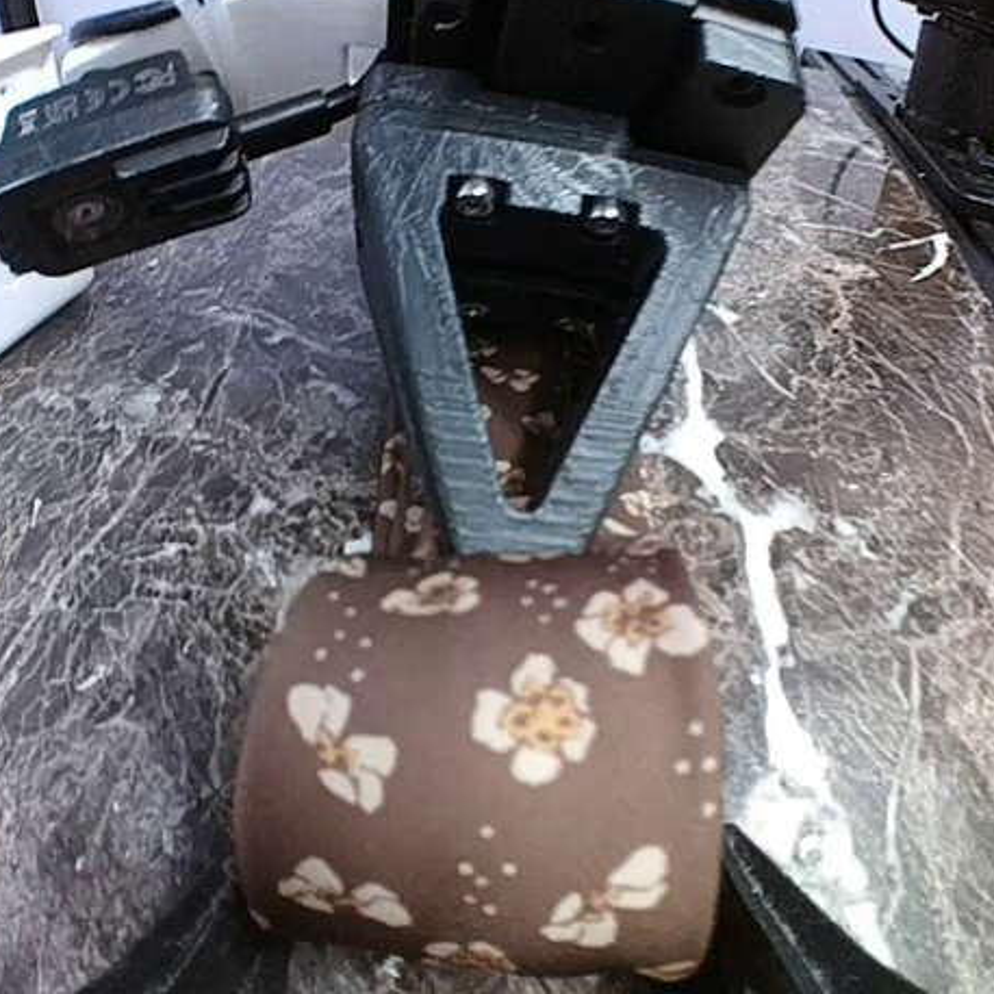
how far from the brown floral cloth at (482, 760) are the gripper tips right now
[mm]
approximately 42 millimeters
